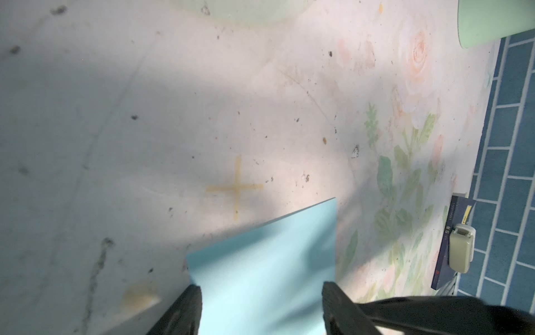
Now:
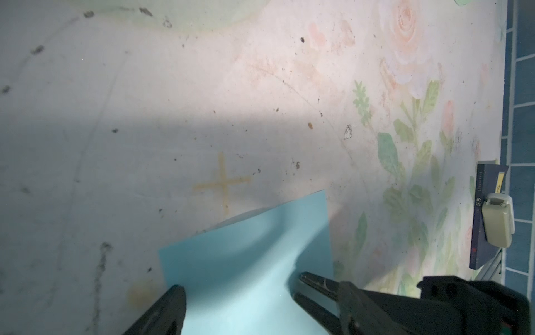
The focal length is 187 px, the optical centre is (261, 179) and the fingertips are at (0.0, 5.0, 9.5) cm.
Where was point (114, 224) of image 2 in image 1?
[120, 220]
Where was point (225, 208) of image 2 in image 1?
[235, 213]
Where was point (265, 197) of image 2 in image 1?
[274, 207]
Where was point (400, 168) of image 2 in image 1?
[392, 192]
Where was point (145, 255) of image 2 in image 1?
[149, 255]
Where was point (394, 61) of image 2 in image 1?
[403, 90]
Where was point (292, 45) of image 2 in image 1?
[321, 58]
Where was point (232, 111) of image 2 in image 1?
[255, 115]
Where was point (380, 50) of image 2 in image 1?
[394, 77]
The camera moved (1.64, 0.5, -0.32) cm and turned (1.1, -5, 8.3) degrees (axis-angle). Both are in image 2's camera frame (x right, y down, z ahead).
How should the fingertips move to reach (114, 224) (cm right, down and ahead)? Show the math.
Match in image 1: (120, 220)
Lens distortion: small
Corrected for the turn = (120, 220) rotated by (-1.1, 5, -8.3) degrees = (150, 239)
Parallax in x = 150 - 114 = 36 px
Pixels from centre = 150 - 261 = -111 px
Depth = (focal length * move right - pixels from centre * move ahead) / parallax = (187 * 1.64 - (-111) * (-0.32)) / 36 = (306.68 - 35.52) / 36 = 271.16 / 36 = 7.5 cm
Right of the camera = (x - centre x) * depth / focal length = (114 - 261) * 7.5 / 187 = -5.9 cm
Down from the camera = (y - centre y) * depth / focal length = (224 - 179) * 7.5 / 187 = 1.8 cm
Offset = (right, down, depth) - fingertips = (-5.9, 1.8, 7.5) - (0.0, 5.0, 9.5) = (-5.9, -3.2, -2.0) cm
Between the fingers? no
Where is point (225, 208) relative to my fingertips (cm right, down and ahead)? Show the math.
Match in image 1: (235, 213)
Lens distortion: small
Corrected for the turn = (235, 213) rotated by (-1.1, 5, -8.3) degrees = (257, 219)
Parallax in x = 257 - 225 = 32 px
Pixels from centre = 257 - 261 = -4 px
Depth = (focal length * move right - pixels from centre * move ahead) / parallax = (187 * 1.64 - (-4) * (-0.32)) / 32 = (306.68 - 1.28) / 32 = 305.4 / 32 = 9.5 cm
Right of the camera = (x - centre x) * depth / focal length = (225 - 261) * 9.5 / 187 = -1.8 cm
Down from the camera = (y - centre y) * depth / focal length = (208 - 179) * 9.5 / 187 = 1.5 cm
Offset = (right, down, depth) - fingertips = (-1.8, 1.5, 9.5) - (0.0, 5.0, 9.5) = (-1.8, -3.5, 0.0) cm
Between the fingers? no
